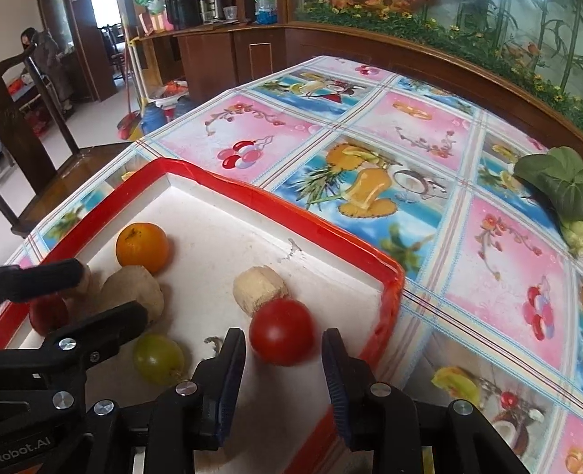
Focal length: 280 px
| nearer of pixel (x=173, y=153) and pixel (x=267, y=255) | Pixel (x=267, y=255) |
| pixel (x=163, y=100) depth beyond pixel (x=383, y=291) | 122.2cm |
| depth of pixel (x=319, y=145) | 25.4cm |
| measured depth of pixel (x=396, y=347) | 13.5cm |
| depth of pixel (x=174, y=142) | 25.1cm |
